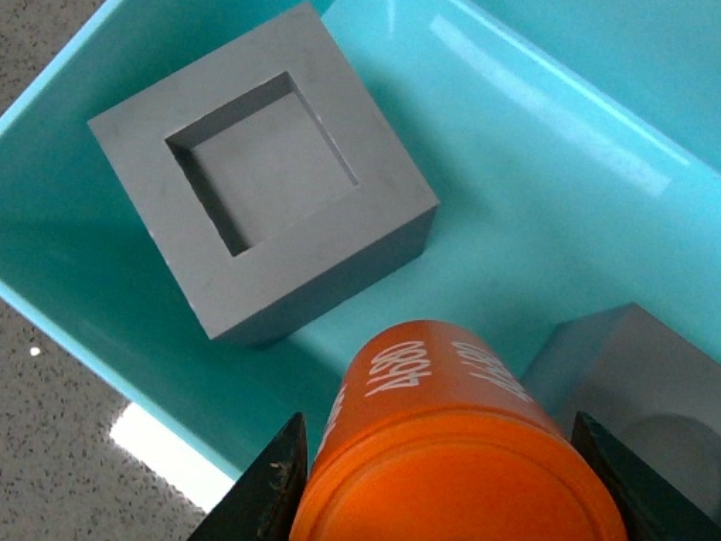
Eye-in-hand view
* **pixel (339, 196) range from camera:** 0.207 meters
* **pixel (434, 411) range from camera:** 0.071 meters
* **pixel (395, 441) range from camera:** 0.070 meters
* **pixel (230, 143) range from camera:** 0.214 meters
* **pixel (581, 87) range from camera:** 0.283 meters
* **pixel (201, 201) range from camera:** 0.199 meters
